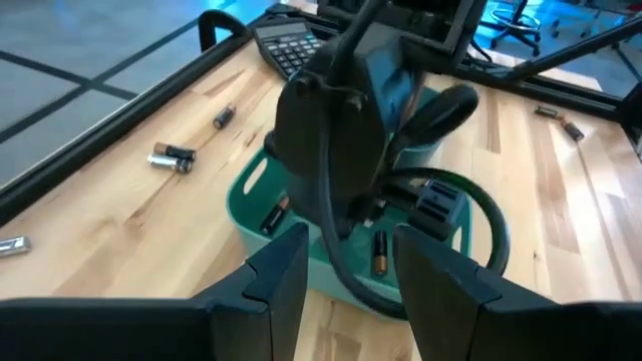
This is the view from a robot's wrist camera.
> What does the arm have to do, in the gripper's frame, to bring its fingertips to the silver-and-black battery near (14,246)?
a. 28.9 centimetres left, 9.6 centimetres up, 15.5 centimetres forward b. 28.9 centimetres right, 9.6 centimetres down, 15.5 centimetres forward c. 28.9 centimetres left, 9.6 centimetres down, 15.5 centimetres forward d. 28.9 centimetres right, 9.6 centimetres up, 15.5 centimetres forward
c.
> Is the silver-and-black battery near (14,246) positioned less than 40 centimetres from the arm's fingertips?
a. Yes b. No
a.
